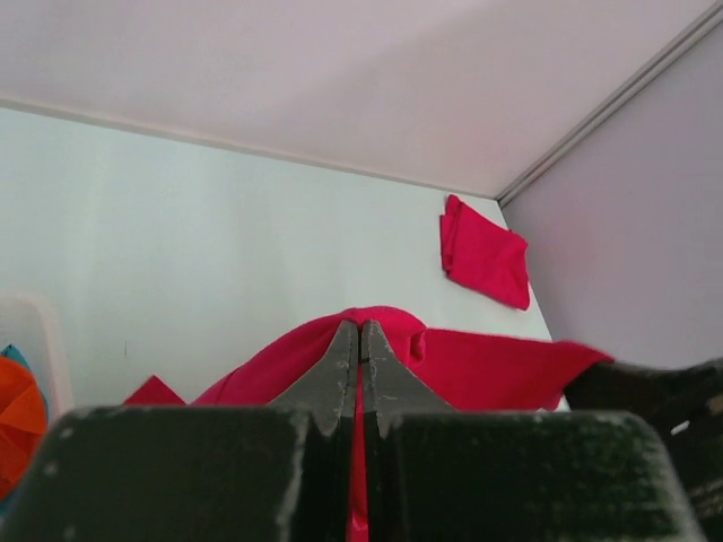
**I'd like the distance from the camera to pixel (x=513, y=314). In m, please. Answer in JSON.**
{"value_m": 0.976}

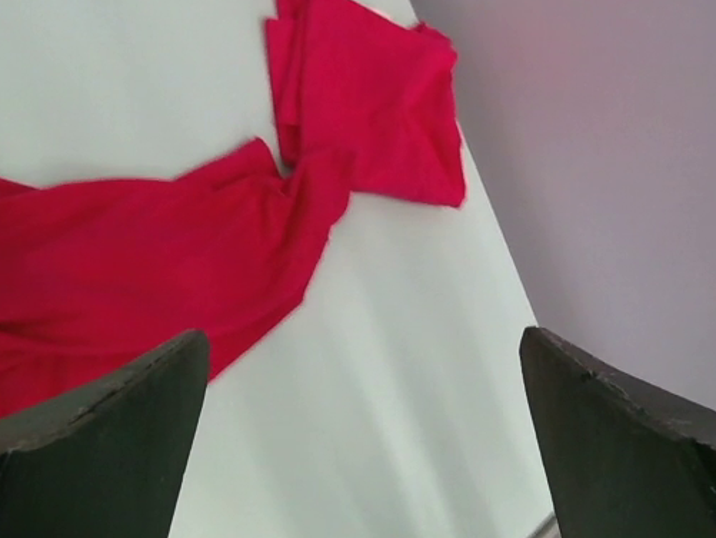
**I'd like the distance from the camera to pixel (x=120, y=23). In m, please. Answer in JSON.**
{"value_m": 0.487}

